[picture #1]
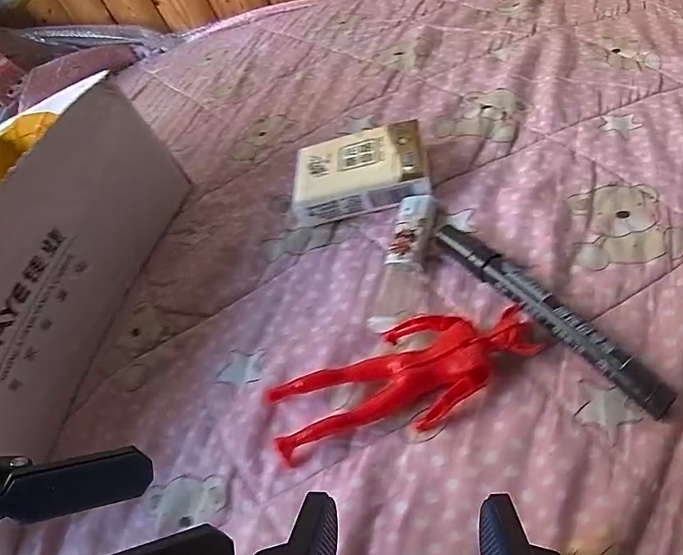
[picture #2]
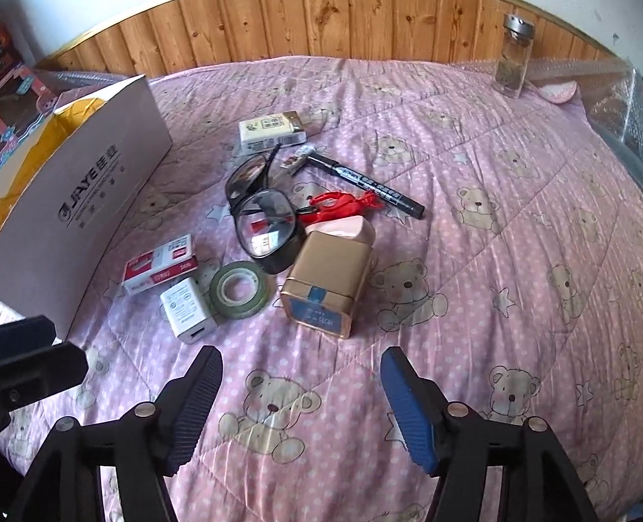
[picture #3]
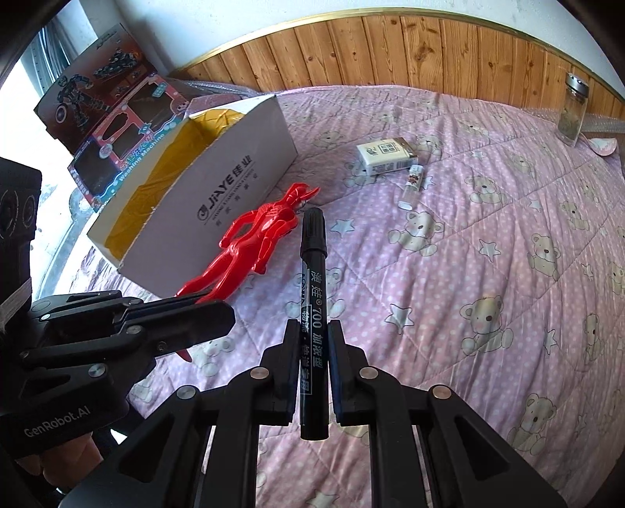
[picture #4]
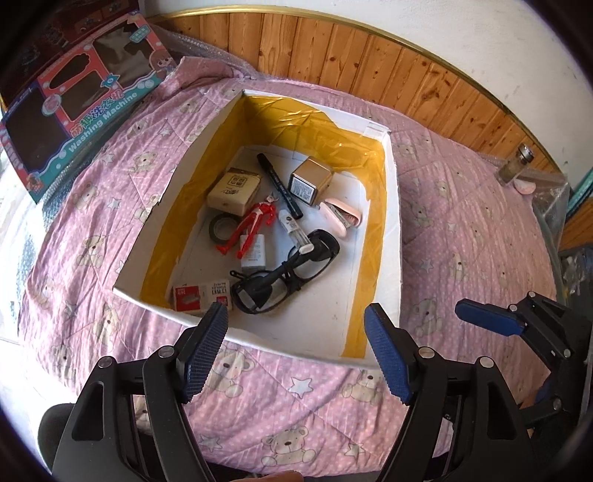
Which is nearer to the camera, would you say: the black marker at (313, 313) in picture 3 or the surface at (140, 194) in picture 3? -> black marker at (313, 313) in picture 3
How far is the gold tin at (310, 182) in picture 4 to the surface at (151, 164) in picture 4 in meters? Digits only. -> 0.287
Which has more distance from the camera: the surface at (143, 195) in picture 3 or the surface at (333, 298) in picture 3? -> surface at (143, 195) in picture 3
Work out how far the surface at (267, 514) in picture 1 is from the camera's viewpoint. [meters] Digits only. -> 0.198
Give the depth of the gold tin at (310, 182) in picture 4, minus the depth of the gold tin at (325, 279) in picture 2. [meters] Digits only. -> 0.121
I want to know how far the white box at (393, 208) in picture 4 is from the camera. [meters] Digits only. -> 0.217
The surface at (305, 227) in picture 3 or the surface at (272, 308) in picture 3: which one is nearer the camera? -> surface at (305, 227) in picture 3
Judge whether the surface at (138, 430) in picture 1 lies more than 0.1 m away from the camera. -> yes
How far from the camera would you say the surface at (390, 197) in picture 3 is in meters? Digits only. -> 0.281
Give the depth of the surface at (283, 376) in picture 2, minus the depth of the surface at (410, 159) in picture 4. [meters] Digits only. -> -0.255
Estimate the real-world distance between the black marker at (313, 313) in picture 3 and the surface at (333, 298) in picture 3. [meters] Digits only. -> 0.118
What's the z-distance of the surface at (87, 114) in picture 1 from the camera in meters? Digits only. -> 0.284
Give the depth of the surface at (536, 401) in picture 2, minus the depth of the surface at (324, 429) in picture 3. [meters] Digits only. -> 0.071
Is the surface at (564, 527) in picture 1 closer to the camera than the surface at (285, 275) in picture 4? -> yes
